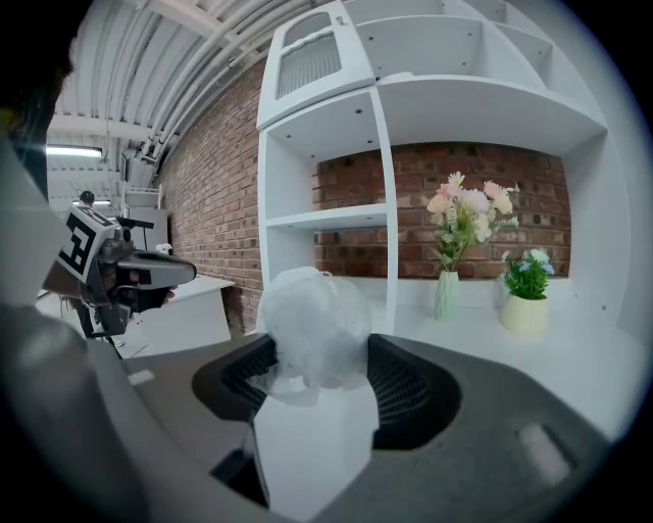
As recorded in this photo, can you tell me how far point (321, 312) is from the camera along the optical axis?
0.077 metres

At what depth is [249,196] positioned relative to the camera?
0.769m

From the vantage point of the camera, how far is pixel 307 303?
78 millimetres

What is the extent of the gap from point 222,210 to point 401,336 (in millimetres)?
1140

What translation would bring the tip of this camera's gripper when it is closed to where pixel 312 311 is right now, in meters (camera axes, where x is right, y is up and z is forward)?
(0.001, 0.026, -0.029)

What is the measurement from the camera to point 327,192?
58.7cm

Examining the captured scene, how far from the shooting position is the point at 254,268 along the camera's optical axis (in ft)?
2.659

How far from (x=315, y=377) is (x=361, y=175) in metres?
0.599

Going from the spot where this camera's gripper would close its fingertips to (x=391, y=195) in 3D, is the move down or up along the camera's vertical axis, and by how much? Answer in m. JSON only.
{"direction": "up", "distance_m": 0.150}

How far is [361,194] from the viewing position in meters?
0.531

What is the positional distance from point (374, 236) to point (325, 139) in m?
0.347

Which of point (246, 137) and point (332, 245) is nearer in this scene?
point (332, 245)

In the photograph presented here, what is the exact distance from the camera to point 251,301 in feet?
2.835

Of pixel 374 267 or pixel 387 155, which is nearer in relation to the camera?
pixel 387 155

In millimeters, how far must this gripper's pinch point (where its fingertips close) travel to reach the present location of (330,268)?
515

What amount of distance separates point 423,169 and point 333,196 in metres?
0.345

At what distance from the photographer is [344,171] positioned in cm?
54.4

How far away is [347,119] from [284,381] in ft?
1.467

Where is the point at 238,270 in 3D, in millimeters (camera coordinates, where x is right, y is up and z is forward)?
(-534, -69, 880)

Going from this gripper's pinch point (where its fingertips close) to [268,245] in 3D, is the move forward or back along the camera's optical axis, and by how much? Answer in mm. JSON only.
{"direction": "forward", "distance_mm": 235}

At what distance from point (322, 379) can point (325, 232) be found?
0.561m

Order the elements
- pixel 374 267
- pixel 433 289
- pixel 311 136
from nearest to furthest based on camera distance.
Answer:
pixel 311 136 < pixel 433 289 < pixel 374 267

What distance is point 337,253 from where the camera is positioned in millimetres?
599

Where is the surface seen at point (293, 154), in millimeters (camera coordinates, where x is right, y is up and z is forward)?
(-94, 312, 406)

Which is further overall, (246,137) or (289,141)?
(246,137)

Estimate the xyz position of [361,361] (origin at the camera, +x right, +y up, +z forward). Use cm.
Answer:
(2.3, -6.5, 8.6)

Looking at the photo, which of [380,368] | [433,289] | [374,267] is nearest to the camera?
[380,368]
